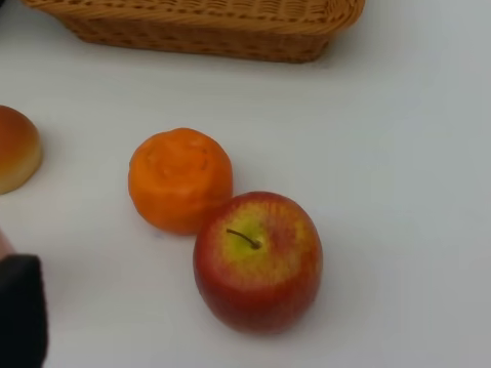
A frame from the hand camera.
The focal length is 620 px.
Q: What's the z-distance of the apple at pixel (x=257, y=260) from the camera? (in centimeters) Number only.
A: 34.3
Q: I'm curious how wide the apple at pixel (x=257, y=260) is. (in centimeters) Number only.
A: 7.3
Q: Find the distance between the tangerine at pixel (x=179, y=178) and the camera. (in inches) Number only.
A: 15.7
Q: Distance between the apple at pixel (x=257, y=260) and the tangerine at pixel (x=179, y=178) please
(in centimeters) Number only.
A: 8.6
